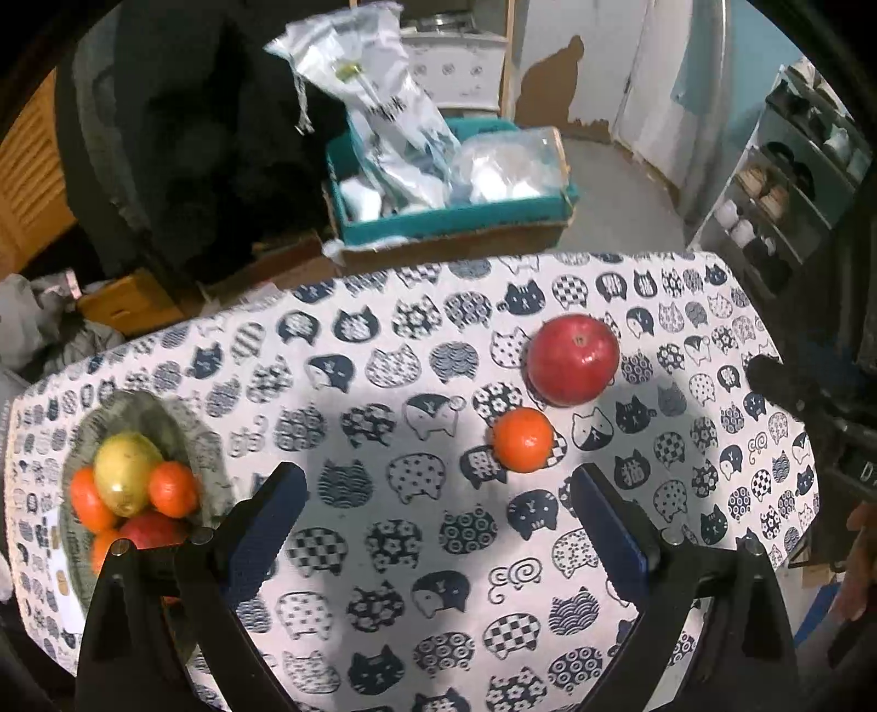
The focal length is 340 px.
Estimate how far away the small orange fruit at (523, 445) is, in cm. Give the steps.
Physical size: about 4.5 cm
Edge pixels: (523, 407), (523, 472)
Size in the image = 472 - 407 = 65 px
Depth = focal length * physical size / size in the image = 340 * 4.5 / 65 = 23.5 cm
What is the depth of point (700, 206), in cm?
94.3
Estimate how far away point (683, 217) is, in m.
1.052
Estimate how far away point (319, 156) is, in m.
0.427
